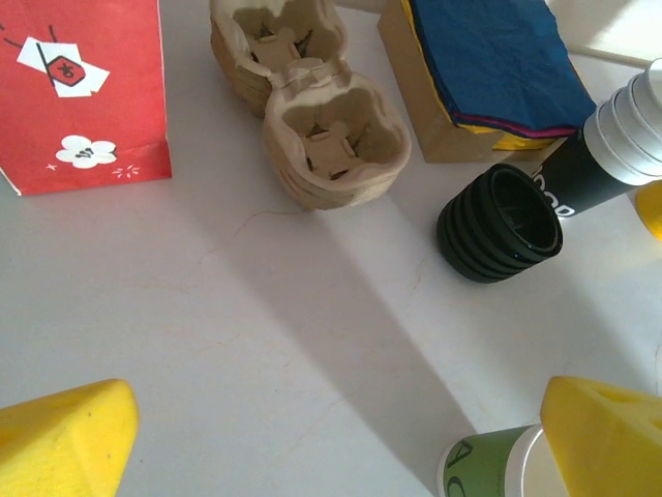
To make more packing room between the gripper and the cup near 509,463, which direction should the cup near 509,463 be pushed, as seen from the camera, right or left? right
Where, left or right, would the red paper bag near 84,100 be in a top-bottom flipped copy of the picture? left
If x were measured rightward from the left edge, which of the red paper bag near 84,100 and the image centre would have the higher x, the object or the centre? the centre
